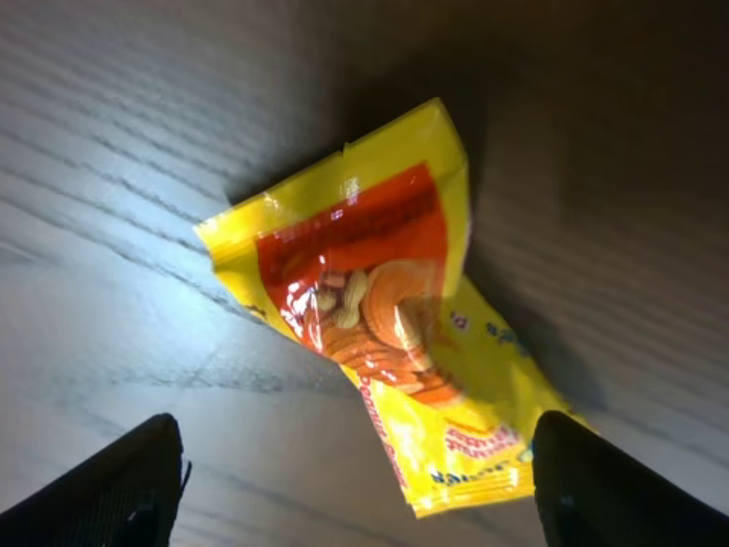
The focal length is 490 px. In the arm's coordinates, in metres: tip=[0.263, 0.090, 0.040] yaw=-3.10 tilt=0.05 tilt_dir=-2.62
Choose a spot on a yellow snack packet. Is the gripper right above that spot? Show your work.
Yellow snack packet: at (340, 248)
Spot straight below the gripper: (345, 376)
Error right in the image ≈ -0.001 m
Error up in the image ≈ 0.031 m
Image right, in the arm's axes = (cos(yaw), sin(yaw)) = (cos(-3.10), sin(-3.10)) = (-0.999, -0.042)
Image up, in the arm's axes = (-sin(yaw), cos(yaw)) = (0.042, -0.999)
Move = error right · image right + error up · image up = -0.001 · (-0.999, -0.042) + 0.031 · (0.042, -0.999) = (0.002, -0.031) m
Goal = tip + move = (0.263, 0.090) + (0.002, -0.031) = (0.265, 0.059) m
Length of the move = √(0.002² + (-0.031)²) = 0.031 m
Lined up (within 0.02 m)? 0.031 ≥ 0.02, so no
